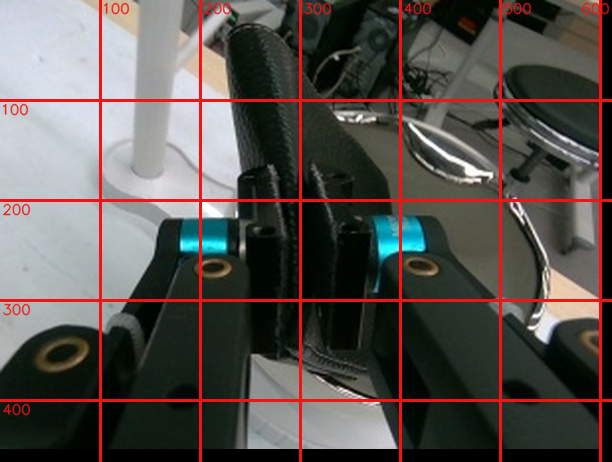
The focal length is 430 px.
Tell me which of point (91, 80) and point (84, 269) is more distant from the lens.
point (91, 80)
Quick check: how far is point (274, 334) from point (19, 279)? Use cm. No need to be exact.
18 centimeters
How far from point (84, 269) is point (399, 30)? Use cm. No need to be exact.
154 centimeters
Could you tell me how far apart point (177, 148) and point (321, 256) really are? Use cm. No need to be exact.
22 centimeters
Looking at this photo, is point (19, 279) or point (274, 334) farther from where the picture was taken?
point (19, 279)
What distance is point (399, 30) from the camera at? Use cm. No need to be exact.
152 centimeters
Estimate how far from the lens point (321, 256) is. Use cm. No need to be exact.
9 centimeters
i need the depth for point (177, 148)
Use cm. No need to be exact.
29 centimeters
